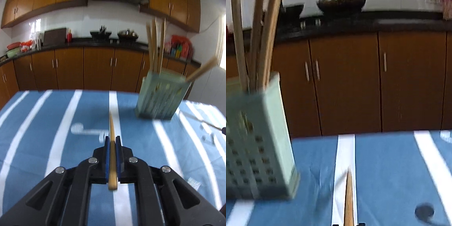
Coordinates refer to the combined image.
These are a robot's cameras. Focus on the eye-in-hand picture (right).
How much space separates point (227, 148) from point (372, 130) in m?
1.32

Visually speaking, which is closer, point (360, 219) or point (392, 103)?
point (360, 219)

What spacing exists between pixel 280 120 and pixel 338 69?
1.13 m

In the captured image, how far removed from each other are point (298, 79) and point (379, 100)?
48.5 centimetres

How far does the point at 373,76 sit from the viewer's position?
1392mm

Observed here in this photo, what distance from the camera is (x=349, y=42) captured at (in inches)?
51.71

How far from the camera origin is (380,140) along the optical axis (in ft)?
1.29

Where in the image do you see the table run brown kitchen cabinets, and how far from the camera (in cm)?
[388,79], 139.9 cm

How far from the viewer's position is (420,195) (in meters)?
0.27

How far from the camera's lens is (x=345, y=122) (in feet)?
4.90

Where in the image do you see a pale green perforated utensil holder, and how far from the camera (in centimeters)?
(238,147), 25.6 centimeters

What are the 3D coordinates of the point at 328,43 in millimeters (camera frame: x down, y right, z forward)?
(-386, -55, 1309)

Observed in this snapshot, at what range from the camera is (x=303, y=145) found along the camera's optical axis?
40.1 cm

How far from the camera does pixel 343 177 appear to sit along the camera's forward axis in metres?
0.32

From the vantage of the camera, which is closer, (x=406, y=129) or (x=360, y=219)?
(x=360, y=219)

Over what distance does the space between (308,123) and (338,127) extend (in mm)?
189

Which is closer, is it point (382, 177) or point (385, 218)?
point (385, 218)

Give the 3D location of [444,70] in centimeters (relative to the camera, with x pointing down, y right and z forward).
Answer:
(-27.9, 62.1, 137.9)

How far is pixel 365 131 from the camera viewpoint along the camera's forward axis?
1.53 m
